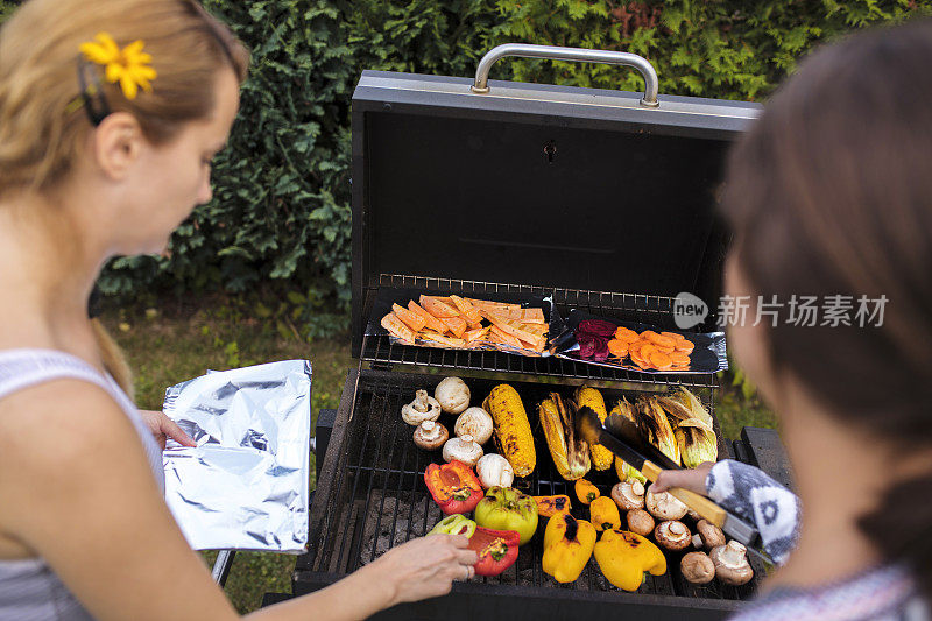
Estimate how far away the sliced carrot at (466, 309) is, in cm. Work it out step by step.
Edges: (453, 294), (478, 323)
Physical span ≈ 14.6 cm
Apparent span = √((478 − 453)² + (323 − 294)²) = 38 px
Focal length ≈ 690 px
Distance = focal length × physical span / apparent span = 690 × 14.6 / 38 = 265.1 cm
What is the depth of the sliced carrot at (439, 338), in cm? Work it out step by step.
Edges: (418, 335), (465, 346)
Physical span ≈ 17.9 cm
Apparent span = √((465 − 418)² + (346 − 335)²) = 48 px
Distance = focal length × physical span / apparent span = 690 × 17.9 / 48 = 257.3 cm
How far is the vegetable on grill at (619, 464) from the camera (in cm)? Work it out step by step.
Edges: (621, 398), (632, 482)
Physical span ≈ 30.3 cm
Apparent span = √((632 − 621)² + (482 − 398)²) = 85 px
Distance = focal length × physical span / apparent span = 690 × 30.3 / 85 = 246.0 cm
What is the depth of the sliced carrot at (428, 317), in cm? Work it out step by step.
Edges: (407, 305), (446, 332)
Physical span ≈ 18.0 cm
Apparent span = √((446 − 407)² + (332 − 305)²) = 47 px
Distance = focal length × physical span / apparent span = 690 × 18.0 / 47 = 264.3 cm
